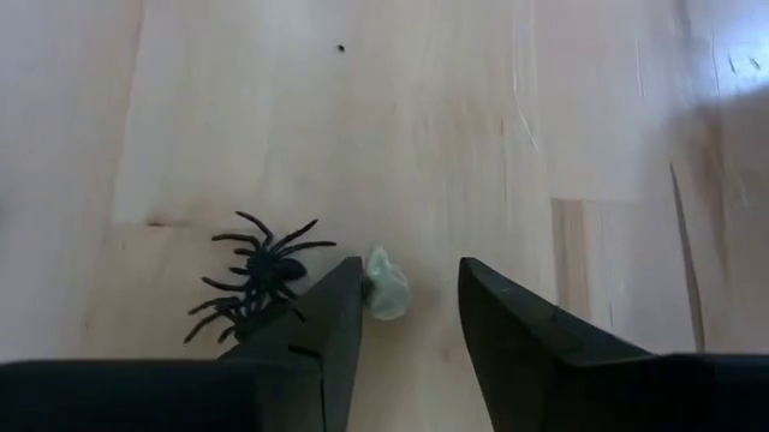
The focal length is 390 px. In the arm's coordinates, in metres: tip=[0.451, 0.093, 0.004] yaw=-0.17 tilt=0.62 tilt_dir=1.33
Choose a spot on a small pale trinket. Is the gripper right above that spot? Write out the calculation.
Small pale trinket: pixel (387, 286)
Going straight down, the gripper lands at: (417, 280)
Gap right in the image ≈ -0.009 m
Gap up in the image ≈ -0.002 m
Image right, in the arm's axes = (cos(yaw), sin(yaw)) = (cos(-0.17), sin(-0.17)) = (0.986, -0.169)
Image up, in the arm's axes = (-sin(yaw), cos(yaw)) = (0.169, 0.986)
Move = gap right × image right + gap up × image up = -0.009 × (0.986, -0.169) + (-0.002) × (0.169, 0.986) = (-0.009, 0.000) m
Target = tip + move = (0.451, 0.093) + (-0.009, 0.000) = (0.442, 0.093) m
Distance to move = √((-0.009)² + 0.000²) = 0.009 m
Lined up (within 0.02 m)? 0.009 < 0.02, so yes
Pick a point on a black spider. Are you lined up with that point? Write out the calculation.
Black spider: pixel (258, 275)
Going straight down, the gripper lands at: (417, 280)
Gap right in the image ≈ -0.044 m
Gap up in the image ≈ 0.001 m
Image right, in the arm's axes = (cos(yaw), sin(yaw)) = (cos(-0.17), sin(-0.17)) = (0.986, -0.169)
Image up, in the arm's axes = (-sin(yaw), cos(yaw)) = (0.169, 0.986)
Move = gap right × image right + gap up × image up = -0.044 × (0.986, -0.169) + 0.001 × (0.169, 0.986) = (-0.043, 0.008) m
Target = tip + move = (0.451, 0.093) + (-0.043, 0.008) = (0.408, 0.101) m
Distance to move = √((-0.043)² + 0.008²) = 0.044 m
Lined up (within 0.02 m)? 0.044 ≥ 0.02, so no
